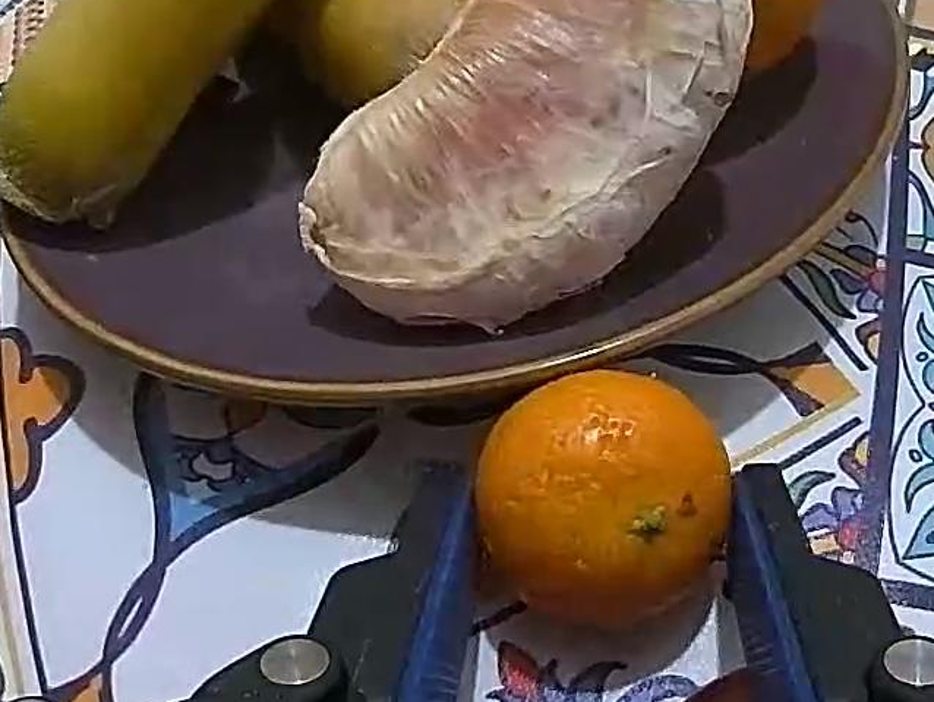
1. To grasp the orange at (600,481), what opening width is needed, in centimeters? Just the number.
3.2
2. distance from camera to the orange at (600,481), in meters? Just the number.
0.107
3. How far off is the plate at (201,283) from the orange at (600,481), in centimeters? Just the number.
8.3
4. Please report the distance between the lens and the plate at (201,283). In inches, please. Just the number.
5.8
